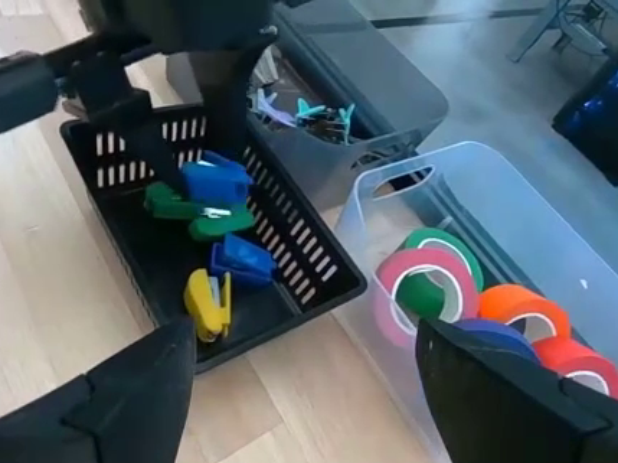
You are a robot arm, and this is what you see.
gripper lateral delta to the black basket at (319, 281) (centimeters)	right by 2
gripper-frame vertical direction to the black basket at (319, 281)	down
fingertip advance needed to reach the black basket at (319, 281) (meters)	0.16
